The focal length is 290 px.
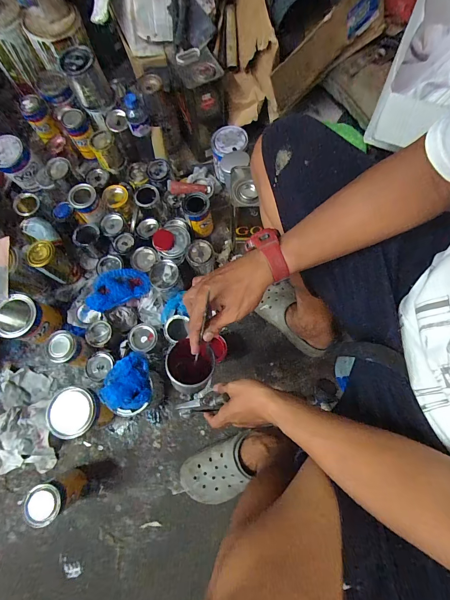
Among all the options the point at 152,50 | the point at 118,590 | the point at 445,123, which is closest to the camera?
the point at 445,123

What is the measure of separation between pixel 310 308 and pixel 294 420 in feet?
1.004

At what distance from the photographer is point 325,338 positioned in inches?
26.41

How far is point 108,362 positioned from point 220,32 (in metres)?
0.864

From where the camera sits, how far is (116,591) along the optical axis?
637 millimetres

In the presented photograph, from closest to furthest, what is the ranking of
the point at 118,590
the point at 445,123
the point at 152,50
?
1. the point at 445,123
2. the point at 118,590
3. the point at 152,50

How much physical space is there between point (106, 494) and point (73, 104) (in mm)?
1116

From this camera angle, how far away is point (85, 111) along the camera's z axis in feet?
2.733

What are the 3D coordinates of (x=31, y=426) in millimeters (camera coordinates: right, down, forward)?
(-437, 285, 649)

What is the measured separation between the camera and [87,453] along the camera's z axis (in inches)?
28.33

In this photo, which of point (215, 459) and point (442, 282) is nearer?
point (442, 282)

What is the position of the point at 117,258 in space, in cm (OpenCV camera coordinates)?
(-29.3, -11.3, 78.5)

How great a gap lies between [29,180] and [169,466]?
35.13 inches

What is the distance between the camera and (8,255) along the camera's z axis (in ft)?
2.287

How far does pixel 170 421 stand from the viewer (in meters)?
0.735

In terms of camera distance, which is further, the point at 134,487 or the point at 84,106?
the point at 84,106

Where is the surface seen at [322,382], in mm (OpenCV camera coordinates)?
(197, 166, 584)

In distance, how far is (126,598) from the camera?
0.635 meters

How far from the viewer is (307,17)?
0.623m

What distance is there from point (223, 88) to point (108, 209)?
0.449 meters

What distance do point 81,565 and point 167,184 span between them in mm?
951

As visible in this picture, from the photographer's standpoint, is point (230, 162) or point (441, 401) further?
point (230, 162)

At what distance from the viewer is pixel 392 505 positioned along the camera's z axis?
26.4cm
